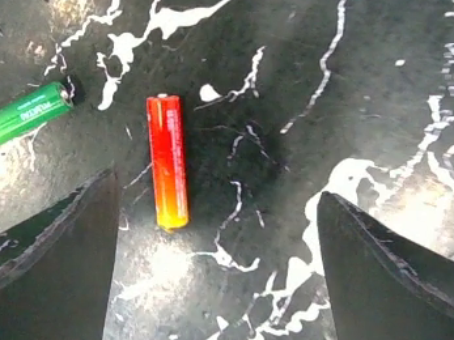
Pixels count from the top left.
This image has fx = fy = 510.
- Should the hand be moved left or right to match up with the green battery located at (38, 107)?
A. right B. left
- B. left
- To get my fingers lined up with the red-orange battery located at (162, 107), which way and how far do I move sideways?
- 17 millimeters left
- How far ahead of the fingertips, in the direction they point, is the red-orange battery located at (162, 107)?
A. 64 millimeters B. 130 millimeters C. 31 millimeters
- C. 31 millimeters
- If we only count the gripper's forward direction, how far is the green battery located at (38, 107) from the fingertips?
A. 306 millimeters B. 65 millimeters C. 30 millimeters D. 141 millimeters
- C. 30 millimeters
